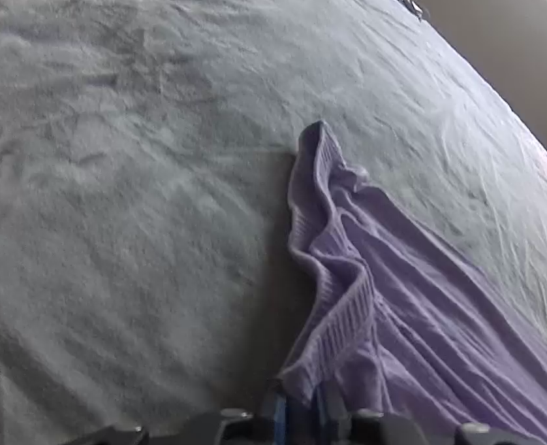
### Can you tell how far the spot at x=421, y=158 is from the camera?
Close to 45.5 centimetres.

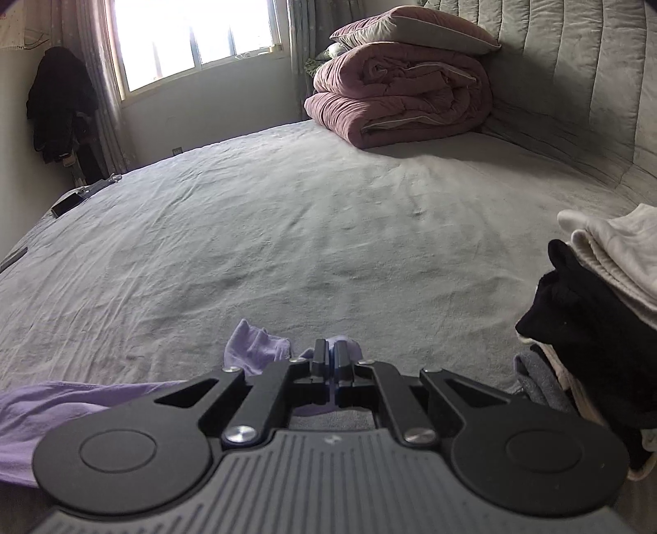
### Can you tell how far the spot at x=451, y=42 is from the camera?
Close to 66.5 centimetres.

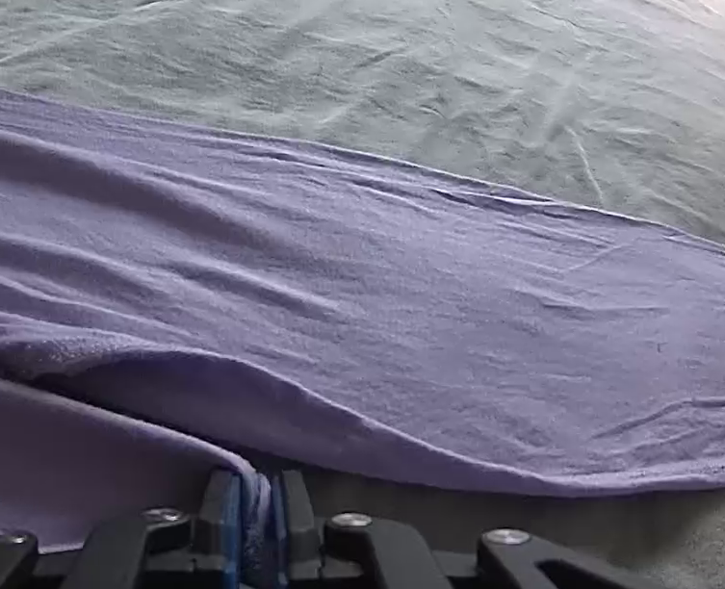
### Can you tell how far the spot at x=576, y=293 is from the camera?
Close to 24.9 centimetres.

